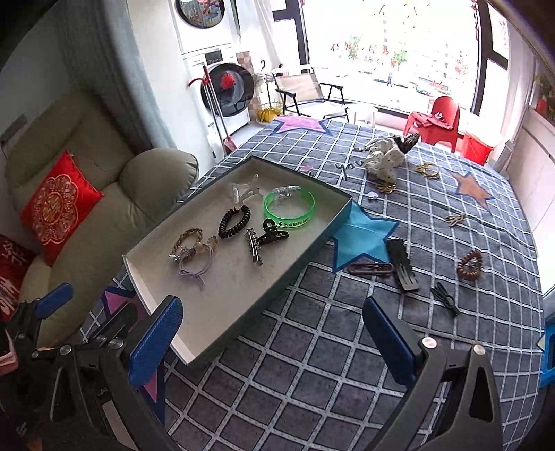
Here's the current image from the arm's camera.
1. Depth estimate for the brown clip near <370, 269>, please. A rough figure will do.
0.24m
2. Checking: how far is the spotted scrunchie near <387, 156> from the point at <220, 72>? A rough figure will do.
1.64m
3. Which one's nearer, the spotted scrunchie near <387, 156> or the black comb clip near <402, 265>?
the black comb clip
